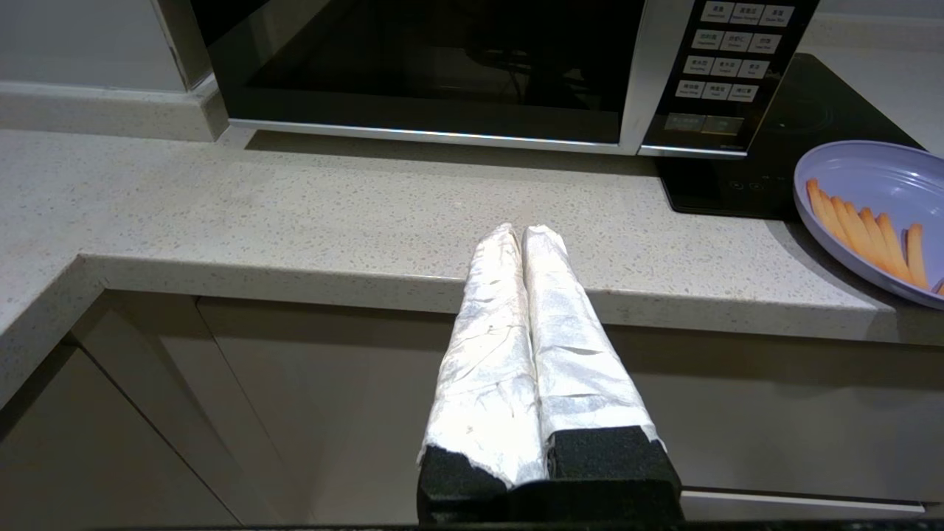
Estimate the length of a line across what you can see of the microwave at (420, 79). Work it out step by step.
Real size ≈ 48.5 cm
Endpoints: (216, 79), (782, 79)
Size in the image = 782 - 216 = 566 px
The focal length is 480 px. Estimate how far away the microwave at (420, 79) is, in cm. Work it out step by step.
Distance from the camera = focal length * real size / size in the image = 480 * 48.5 / 566 = 41.1 cm
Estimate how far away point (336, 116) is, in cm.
44.5
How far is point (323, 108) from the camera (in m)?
0.439
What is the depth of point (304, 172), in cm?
45.8
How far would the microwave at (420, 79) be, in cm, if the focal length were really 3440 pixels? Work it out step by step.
Distance from the camera = focal length * real size / size in the image = 3440 * 48.5 / 566 = 294.8 cm
